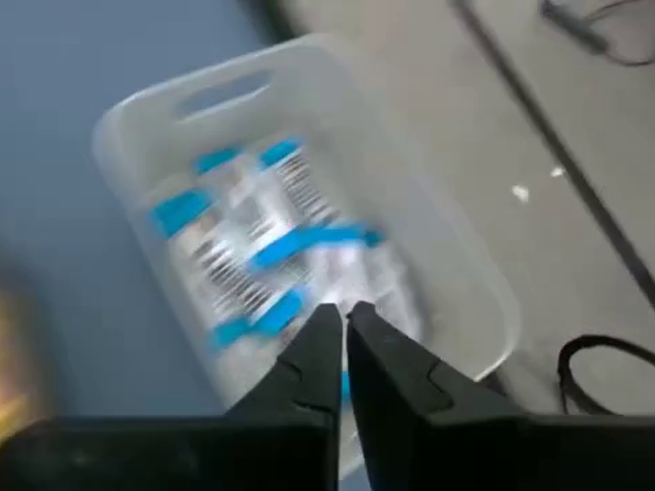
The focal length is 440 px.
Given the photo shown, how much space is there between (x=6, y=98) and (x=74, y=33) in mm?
64

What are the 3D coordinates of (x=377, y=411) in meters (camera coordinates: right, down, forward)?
(0.008, 0.028, 0.077)

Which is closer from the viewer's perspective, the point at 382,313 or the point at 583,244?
the point at 382,313

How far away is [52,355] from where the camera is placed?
9.32 inches

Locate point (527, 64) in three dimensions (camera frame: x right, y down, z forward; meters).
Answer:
(0.680, -0.616, 1.558)

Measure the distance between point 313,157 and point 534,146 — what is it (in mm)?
1367

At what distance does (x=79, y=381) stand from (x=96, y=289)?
0.170 feet

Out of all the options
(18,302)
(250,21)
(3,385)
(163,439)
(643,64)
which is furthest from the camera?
(643,64)

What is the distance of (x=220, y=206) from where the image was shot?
25.4 centimetres

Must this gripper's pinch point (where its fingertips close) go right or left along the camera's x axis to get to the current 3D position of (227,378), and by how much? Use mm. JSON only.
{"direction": "left", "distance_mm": 61}

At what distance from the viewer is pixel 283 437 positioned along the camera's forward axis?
0.035 metres

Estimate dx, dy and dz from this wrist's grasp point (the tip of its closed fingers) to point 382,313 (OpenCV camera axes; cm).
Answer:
(2.8, 2.0, 15.3)

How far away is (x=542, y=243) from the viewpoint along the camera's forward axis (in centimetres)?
134.5

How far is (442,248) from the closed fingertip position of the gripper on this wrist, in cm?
13.9

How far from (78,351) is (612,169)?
1672 mm

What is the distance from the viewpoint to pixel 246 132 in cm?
26.7

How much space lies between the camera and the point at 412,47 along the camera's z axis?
4.848 ft

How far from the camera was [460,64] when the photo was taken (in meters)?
1.503

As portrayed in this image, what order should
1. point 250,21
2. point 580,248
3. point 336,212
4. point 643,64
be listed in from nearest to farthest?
point 336,212 < point 250,21 < point 580,248 < point 643,64

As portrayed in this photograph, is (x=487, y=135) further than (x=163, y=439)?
Yes

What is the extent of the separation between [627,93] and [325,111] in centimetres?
177.3

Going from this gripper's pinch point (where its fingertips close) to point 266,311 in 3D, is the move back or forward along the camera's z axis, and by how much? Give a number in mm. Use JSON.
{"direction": "forward", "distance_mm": 137}

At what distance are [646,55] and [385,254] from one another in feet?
6.323

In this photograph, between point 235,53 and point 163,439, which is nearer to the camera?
point 163,439

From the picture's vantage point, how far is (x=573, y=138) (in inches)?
59.03

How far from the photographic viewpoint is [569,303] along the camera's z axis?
4.260 feet

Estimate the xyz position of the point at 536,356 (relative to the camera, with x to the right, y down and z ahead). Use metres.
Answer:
(0.562, 0.300, 1.223)
